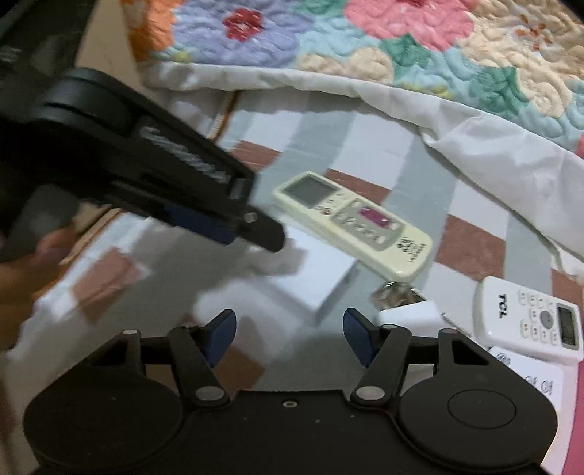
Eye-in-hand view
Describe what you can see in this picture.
A black gripper with two rounded fingertips reaches in from the bottom, and another black device comes in from the left. Between them are several small white and cream objects, some with little screens, and a blurry pale block. They lie on a checked surface, with a colourful floral fabric with a white edge behind them.
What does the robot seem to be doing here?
Reaching for a small pale block
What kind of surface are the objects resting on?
They are on a flat surface with a checked pattern in grey, white and brown.
Depth estimate for point (228, 280), please. [centimetres]
20.3 cm
Tell me by how much point (258, 139) is farther from the camera than point (429, 81). [centimetres]
12.4 cm
